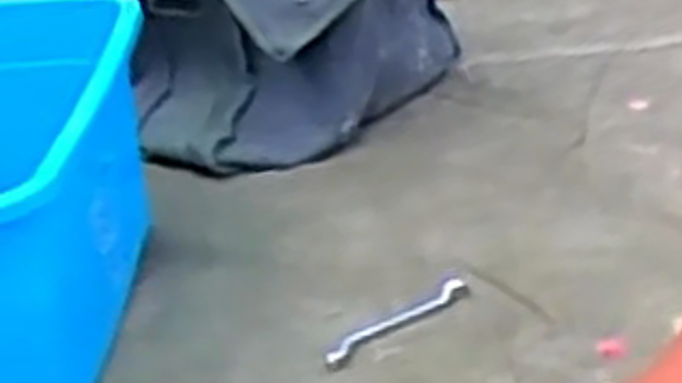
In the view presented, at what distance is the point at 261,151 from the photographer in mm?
1380

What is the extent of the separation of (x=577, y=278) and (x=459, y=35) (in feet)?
1.617

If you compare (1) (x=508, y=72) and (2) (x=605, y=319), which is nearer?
(2) (x=605, y=319)

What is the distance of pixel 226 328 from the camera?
1147 millimetres

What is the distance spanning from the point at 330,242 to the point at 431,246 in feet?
0.294

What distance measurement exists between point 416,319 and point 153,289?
0.230 m

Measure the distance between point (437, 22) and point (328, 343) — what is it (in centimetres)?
48.8

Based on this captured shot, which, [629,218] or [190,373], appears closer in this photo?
[190,373]

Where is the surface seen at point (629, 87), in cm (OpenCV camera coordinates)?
(28.3, -10.2, 141.1)

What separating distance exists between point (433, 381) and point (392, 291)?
0.436 ft

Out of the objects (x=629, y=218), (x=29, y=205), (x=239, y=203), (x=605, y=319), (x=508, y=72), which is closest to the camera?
(x=29, y=205)

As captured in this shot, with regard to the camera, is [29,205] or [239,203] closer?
[29,205]

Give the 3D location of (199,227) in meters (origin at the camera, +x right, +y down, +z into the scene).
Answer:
(-0.126, 0.031, 1.297)

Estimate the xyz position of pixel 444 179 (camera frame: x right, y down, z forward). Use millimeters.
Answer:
(94, -11, 1321)

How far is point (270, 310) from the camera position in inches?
45.75

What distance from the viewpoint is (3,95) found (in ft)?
4.144

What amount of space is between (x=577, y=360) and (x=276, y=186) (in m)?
0.412

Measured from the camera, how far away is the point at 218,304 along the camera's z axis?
1186 mm

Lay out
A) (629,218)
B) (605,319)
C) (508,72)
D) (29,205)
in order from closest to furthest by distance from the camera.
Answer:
(29,205)
(605,319)
(629,218)
(508,72)

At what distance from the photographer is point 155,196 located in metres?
1.324

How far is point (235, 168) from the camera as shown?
54.01 inches

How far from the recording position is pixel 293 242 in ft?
4.162

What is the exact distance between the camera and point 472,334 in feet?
3.605
